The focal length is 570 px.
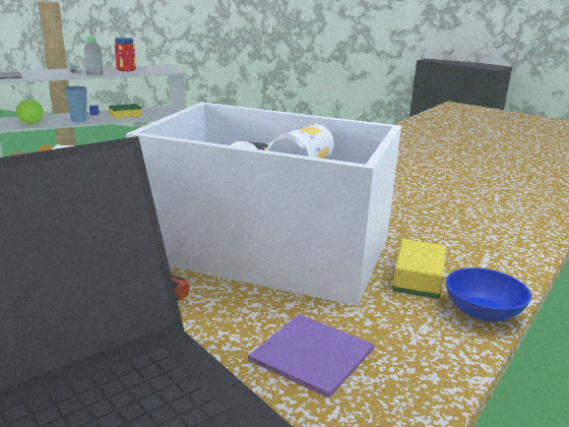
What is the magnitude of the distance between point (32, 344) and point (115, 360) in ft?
0.254

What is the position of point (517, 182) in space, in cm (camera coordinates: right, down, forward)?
(45.0, -6.0, 111.1)

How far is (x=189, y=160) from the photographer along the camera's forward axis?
678 mm

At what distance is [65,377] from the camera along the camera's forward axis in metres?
0.519

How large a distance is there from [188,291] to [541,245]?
52.6 centimetres

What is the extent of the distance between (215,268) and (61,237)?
0.770 ft

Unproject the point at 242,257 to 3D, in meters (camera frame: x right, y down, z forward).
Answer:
(-0.052, 0.054, 0.703)

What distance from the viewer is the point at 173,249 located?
73.4 centimetres

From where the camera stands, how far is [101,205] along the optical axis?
549 mm

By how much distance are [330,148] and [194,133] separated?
205 millimetres

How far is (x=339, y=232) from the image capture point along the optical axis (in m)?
0.648

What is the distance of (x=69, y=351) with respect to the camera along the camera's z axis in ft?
1.722

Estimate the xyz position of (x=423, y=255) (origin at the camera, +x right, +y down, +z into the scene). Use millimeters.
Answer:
(176, 54, 728)

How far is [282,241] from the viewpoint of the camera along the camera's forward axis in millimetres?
676

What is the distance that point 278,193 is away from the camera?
2.150ft

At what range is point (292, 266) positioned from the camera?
2.247 feet
